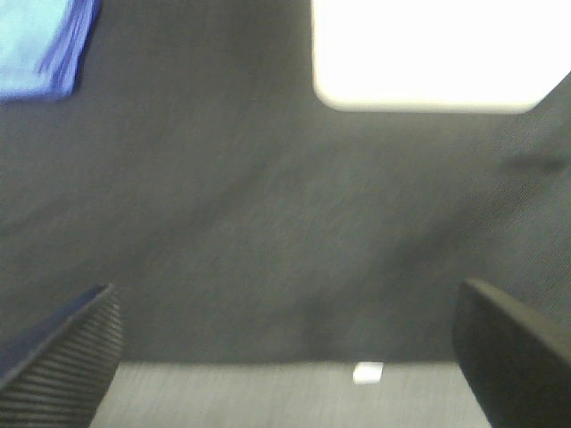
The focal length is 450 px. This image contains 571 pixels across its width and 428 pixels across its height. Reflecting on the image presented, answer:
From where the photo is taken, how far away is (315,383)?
0.318 metres

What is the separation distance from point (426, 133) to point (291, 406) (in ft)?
0.819

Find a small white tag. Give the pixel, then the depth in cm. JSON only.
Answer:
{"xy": [366, 373], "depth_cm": 32.0}

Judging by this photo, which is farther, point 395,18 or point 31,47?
point 31,47

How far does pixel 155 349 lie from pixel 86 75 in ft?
0.888

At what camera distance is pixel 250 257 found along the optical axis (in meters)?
0.356

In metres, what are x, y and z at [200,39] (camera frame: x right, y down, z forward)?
(-0.086, -0.161, 0.453)

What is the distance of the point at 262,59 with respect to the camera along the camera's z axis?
1.443 ft

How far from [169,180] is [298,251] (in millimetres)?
128

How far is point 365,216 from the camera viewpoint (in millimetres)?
366

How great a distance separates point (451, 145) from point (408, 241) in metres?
0.098

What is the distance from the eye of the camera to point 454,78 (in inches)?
14.53

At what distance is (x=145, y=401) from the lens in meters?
0.317

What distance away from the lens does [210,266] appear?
0.354m

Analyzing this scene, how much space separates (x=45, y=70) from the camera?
0.412 meters

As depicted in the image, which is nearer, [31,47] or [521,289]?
[521,289]

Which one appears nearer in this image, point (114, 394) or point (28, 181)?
point (114, 394)

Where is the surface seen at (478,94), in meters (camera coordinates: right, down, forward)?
(0.167, -0.090, 0.389)
